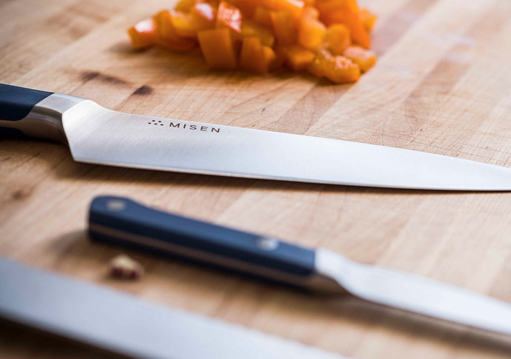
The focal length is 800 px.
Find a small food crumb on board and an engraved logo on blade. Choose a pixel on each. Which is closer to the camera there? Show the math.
Small food crumb on board: at (126, 268), depth ~ 30.7 cm
Engraved logo on blade: at (186, 126), depth ~ 36.7 cm
Depths: 30.7 < 36.7
Answer: small food crumb on board
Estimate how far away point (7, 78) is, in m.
0.416
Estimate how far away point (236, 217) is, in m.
0.340
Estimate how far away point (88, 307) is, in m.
0.291
